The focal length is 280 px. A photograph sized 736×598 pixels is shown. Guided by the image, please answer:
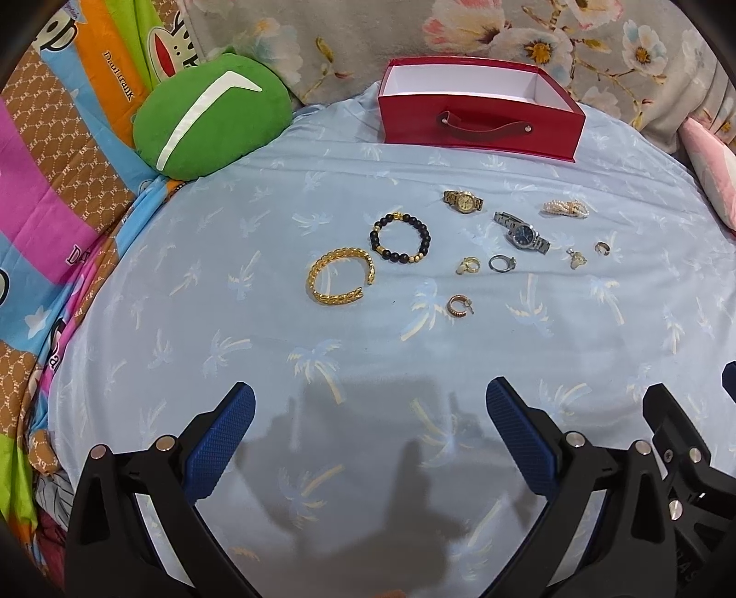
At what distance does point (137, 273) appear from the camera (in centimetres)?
31.4

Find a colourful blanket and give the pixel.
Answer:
(55, 184)

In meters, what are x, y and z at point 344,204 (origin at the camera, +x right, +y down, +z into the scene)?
(-0.027, -0.108, 0.313)

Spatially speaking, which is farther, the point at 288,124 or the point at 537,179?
the point at 288,124

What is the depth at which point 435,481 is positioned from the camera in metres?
0.141

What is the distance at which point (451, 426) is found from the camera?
16.0cm

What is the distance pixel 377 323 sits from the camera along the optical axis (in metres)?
0.213

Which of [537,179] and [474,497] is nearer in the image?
[474,497]

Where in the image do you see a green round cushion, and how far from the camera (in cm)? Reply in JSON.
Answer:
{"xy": [209, 115], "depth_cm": 41.1}

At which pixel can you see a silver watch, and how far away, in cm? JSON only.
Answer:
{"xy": [522, 233], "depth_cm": 23.5}

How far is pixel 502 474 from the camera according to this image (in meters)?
0.135

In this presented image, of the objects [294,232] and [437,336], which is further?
[294,232]

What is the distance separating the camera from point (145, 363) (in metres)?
0.220

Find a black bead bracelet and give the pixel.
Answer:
[399, 237]

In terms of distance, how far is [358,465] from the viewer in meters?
0.154

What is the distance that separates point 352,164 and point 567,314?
0.328 m

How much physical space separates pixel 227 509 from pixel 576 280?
33.8cm

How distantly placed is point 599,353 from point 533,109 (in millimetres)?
342

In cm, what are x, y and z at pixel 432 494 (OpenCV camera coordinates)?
(3.8, 11.7, 13.6)

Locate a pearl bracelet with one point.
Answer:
(565, 208)

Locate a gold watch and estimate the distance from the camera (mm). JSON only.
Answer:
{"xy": [463, 201], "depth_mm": 274}

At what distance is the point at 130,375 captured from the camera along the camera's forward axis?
8.35 inches

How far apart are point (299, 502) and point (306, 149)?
0.489 metres
